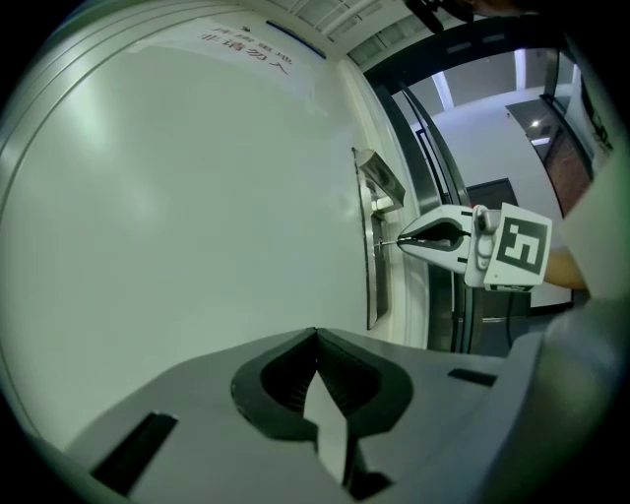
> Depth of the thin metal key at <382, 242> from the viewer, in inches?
Close to 9.9 inches.
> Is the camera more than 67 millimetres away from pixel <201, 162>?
Yes
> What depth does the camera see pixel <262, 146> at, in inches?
Approximately 5.2 inches.
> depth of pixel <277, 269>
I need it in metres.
Approximately 0.129 metres.
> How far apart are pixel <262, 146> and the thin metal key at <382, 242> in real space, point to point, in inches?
Best guess: 9.1 inches.
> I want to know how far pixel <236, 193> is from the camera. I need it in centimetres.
11.3 centimetres.
